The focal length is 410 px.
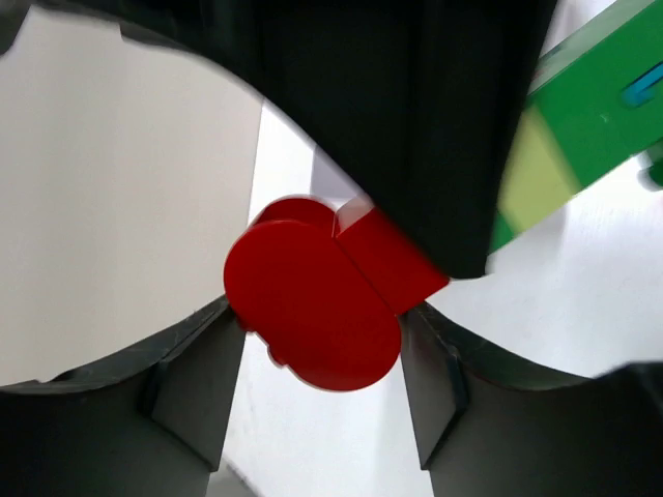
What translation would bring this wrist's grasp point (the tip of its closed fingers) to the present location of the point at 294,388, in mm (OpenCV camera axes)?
(-50, 172, 418)

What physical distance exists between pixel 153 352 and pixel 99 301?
1.753 ft

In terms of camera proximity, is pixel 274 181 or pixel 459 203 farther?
pixel 274 181

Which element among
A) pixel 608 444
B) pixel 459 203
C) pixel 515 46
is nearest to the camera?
pixel 608 444

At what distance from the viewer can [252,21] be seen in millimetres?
81

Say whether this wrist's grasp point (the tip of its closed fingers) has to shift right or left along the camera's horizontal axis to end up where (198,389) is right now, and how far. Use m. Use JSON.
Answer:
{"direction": "left", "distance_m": 0.028}

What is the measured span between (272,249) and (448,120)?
58 mm

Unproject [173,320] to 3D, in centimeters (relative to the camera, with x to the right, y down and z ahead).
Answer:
(-24.5, 10.1, 61.5)

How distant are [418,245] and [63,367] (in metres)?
0.58

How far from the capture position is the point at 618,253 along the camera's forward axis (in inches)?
11.44

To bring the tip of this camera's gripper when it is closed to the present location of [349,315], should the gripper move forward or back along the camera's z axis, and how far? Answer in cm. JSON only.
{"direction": "back", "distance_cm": 2.6}

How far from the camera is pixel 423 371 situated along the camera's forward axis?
107 millimetres

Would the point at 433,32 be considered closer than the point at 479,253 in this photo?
Yes

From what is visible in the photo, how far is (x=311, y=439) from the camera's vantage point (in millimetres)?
533

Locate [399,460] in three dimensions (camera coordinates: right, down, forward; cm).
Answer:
(6.8, 21.7, 42.4)

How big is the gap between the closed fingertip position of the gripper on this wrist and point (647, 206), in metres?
0.27

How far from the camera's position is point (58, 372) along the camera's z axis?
0.52 meters

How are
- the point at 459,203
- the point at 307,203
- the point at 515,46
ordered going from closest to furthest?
1. the point at 515,46
2. the point at 459,203
3. the point at 307,203

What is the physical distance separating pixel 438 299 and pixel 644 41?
0.32m

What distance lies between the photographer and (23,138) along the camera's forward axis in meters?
0.47

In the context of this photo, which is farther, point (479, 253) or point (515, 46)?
point (479, 253)

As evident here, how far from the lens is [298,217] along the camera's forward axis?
13.1cm

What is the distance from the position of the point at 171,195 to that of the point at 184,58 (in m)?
0.20

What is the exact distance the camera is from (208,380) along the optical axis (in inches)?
4.24

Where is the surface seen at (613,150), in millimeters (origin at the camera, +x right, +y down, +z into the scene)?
(74, -27, 106)

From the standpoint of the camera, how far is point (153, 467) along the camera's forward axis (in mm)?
76

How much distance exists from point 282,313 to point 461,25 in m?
0.09
